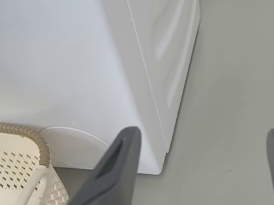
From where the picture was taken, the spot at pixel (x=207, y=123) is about 0.49 metres away.
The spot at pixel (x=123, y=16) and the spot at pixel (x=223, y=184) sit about 0.26 metres from each other.
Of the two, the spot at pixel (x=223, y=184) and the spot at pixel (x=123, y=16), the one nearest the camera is the spot at pixel (x=123, y=16).
